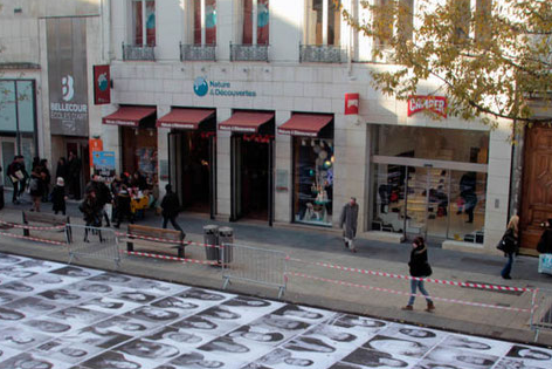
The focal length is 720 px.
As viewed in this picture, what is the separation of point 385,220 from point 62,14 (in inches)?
583

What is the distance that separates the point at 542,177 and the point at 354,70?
6.32m

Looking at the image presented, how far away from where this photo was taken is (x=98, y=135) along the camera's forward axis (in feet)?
89.1

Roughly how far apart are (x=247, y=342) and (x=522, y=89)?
7254 millimetres

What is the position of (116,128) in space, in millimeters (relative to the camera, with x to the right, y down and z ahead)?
(-5826, -2041, 26640)

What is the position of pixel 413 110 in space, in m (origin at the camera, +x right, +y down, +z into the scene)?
(3.86, -2.06, 20.05)

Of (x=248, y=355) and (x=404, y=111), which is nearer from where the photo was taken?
(x=248, y=355)

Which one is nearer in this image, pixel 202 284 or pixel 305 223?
pixel 202 284

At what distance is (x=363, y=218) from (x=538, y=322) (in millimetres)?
9127

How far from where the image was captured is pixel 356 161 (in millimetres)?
22034

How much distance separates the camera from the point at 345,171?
22.2m

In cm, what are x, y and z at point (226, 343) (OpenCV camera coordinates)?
(-93, 299, 1343)

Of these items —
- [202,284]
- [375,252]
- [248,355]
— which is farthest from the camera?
[375,252]

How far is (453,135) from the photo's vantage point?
2088 cm

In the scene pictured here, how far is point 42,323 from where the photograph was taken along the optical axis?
1457 centimetres

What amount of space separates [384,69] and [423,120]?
1891mm

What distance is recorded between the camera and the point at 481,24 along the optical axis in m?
14.1

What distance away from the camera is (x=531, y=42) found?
1699 centimetres

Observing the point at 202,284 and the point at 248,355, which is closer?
the point at 248,355

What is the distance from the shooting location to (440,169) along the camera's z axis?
70.0 ft

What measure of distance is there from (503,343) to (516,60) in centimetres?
574

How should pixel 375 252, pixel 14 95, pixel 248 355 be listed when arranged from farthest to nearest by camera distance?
pixel 14 95 → pixel 375 252 → pixel 248 355

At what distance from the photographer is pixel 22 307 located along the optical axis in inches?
615
